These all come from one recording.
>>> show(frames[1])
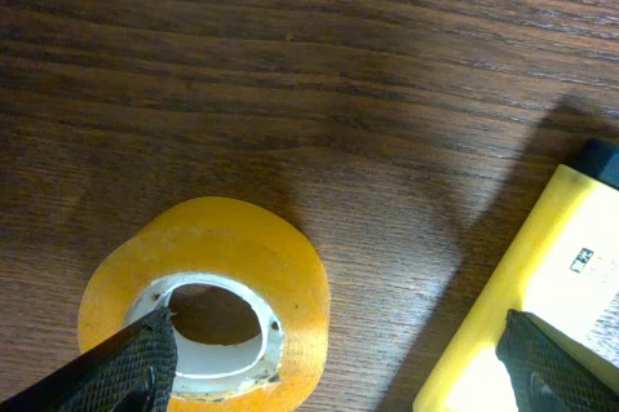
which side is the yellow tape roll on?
left
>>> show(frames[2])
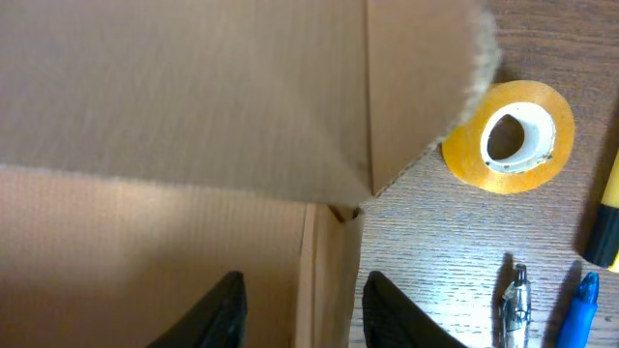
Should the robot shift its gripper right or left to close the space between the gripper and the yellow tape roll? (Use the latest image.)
right
